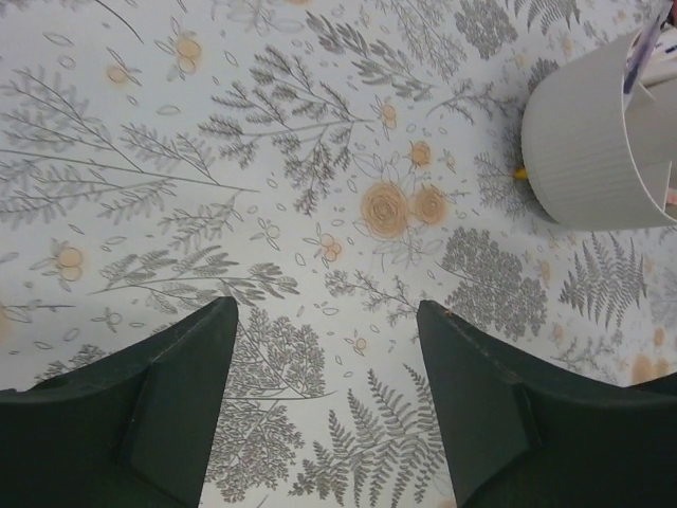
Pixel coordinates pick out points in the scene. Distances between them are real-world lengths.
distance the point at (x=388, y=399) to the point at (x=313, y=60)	232 mm.
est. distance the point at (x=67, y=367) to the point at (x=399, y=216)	218 mm.
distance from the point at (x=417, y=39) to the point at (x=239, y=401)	285 mm.
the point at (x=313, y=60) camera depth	270 mm.
